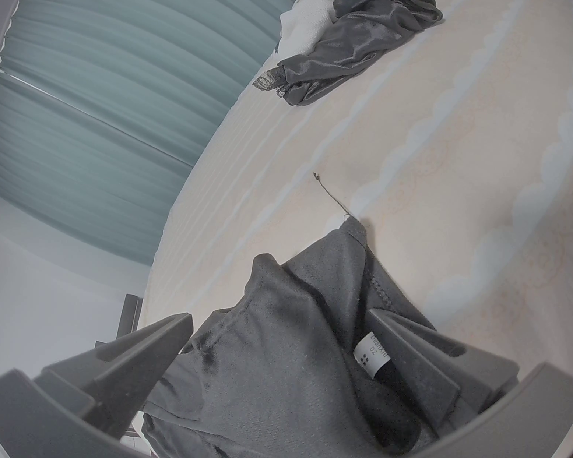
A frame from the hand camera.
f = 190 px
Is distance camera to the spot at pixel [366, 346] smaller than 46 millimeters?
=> no
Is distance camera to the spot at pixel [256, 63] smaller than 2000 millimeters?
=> yes
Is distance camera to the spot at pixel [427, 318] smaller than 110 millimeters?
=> yes
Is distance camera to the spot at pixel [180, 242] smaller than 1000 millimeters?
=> yes
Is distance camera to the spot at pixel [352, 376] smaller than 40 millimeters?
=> no
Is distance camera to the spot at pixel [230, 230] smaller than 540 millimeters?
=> yes
